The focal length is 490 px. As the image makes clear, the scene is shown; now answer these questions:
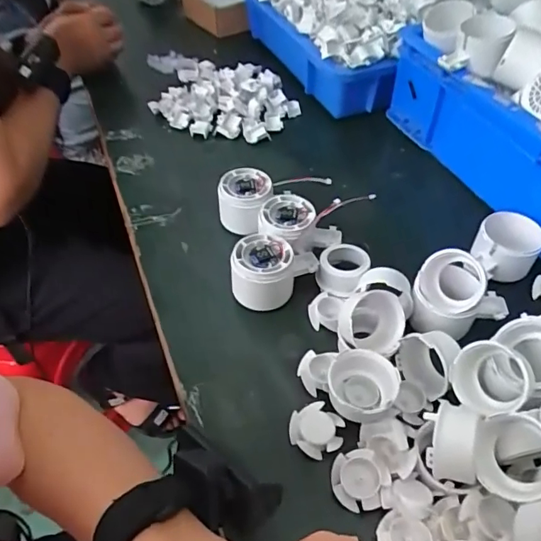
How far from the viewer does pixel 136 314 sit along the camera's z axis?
734 millimetres

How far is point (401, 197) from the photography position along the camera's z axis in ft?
2.323

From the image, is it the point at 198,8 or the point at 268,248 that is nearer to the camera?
the point at 268,248

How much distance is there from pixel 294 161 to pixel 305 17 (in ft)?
0.752

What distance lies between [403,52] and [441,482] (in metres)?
0.520

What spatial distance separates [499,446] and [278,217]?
0.275 metres

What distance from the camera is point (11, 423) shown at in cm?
29.2

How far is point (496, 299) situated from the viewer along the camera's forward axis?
446 mm

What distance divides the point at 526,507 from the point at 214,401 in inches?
9.17

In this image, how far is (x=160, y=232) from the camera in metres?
0.533

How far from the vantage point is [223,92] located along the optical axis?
68.5cm

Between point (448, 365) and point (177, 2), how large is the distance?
83.7cm

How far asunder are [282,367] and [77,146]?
113.3 cm

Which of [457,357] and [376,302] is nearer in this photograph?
[457,357]

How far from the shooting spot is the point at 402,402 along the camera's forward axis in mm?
401

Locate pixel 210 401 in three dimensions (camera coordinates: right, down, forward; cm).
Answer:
(-5.0, 10.9, 40.7)

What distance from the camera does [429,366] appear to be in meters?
0.412

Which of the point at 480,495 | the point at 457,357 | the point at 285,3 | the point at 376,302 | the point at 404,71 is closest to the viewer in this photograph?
the point at 480,495

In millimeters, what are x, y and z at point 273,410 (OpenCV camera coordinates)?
(3, 113, 396)

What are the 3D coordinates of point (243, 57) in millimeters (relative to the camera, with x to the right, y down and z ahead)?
(-41, -319, 734)

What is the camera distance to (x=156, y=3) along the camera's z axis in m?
0.987

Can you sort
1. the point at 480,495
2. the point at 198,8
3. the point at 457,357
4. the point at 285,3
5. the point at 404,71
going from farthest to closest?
1. the point at 198,8
2. the point at 285,3
3. the point at 404,71
4. the point at 457,357
5. the point at 480,495

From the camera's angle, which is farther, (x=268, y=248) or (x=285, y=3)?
(x=285, y=3)
